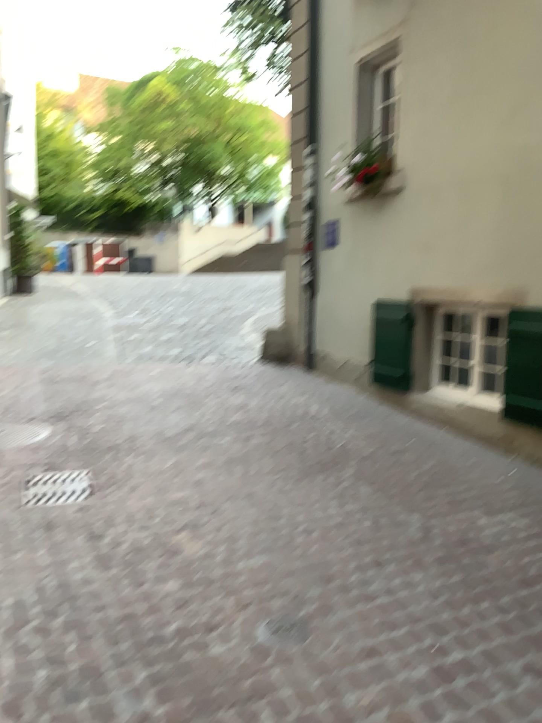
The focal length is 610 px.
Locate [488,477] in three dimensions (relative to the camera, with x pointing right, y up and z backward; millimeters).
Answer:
(1440, -785, -4035)

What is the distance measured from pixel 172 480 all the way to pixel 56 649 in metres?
1.73

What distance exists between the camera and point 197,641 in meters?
2.32

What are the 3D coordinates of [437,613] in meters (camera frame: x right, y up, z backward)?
(0.69, -1.06, -2.53)

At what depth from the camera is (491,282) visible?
4.63 metres

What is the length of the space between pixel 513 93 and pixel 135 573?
396cm

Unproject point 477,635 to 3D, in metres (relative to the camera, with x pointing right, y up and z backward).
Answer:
(0.81, -1.09, -2.39)

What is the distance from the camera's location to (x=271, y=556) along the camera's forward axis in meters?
2.98

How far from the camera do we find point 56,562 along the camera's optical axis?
9.42 ft

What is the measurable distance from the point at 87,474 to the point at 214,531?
1.20m

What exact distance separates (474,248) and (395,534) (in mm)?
2500

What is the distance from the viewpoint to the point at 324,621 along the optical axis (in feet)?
8.09

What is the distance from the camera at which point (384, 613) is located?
2531mm

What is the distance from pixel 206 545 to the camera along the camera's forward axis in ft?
10.1

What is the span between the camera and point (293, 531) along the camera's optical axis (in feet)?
10.7

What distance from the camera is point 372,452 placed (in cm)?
455

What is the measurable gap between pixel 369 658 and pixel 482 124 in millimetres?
3859
